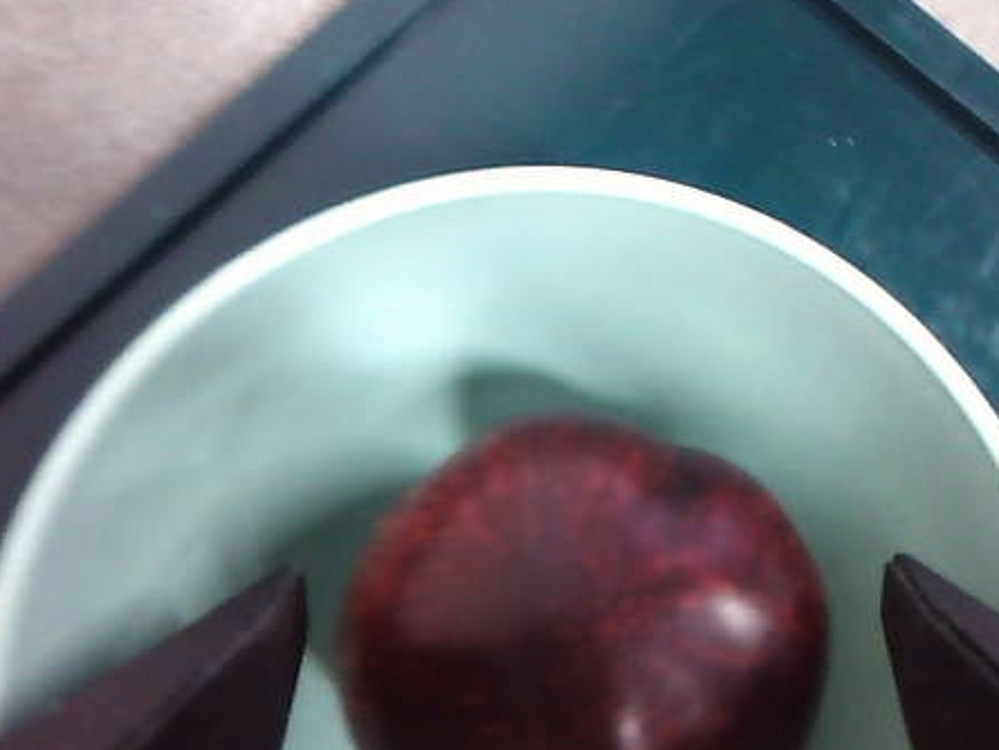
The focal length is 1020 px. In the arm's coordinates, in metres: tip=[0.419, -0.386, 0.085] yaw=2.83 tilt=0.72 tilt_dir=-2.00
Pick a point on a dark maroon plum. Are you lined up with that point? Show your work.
Dark maroon plum: at (582, 647)
Where the gripper would land if it went straight down: (606, 590)
Offset right in the picture: about -0.004 m
Offset up in the picture: about -0.008 m
Picture right, in the arm's axes = (cos(yaw), sin(yaw)) = (cos(2.83), sin(2.83)) = (-0.952, 0.307)
Picture up, in the arm's axes = (-sin(yaw), cos(yaw)) = (-0.307, -0.952)
Move = offset right * picture right + offset up * picture up = -0.004 * (-0.952, 0.307) + (-0.008) * (-0.307, -0.952) = (0.006, 0.006) m
Target = tip + move = (0.419, -0.386) + (0.006, 0.006) = (0.425, -0.380) m
Distance to move = sqrt(0.006^2 + 0.006^2) = 0.008 m
Lined up (within 0.02 m)? 0.008 < 0.02, so yes
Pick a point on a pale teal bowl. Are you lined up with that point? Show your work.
Pale teal bowl: at (266, 409)
Where the gripper would land if it went straight down: (606, 590)
Offset right in the picture: about -0.045 m
Offset up in the picture: about 0.025 m
Picture right, in the arm's axes = (cos(yaw), sin(yaw)) = (cos(2.83), sin(2.83)) = (-0.952, 0.307)
Picture up, in the arm's axes = (-sin(yaw), cos(yaw)) = (-0.307, -0.952)
Move = offset right * picture right + offset up * picture up = -0.045 * (-0.952, 0.307) + 0.025 * (-0.307, -0.952) = (0.035, -0.038) m
Target = tip + move = (0.419, -0.386) + (0.035, -0.038) = (0.454, -0.424) m
Distance to move = sqrt(0.035^2 + (-0.038)^2) = 0.052 m
Lined up (within 0.02 m)? 0.052 >= 0.02, so no
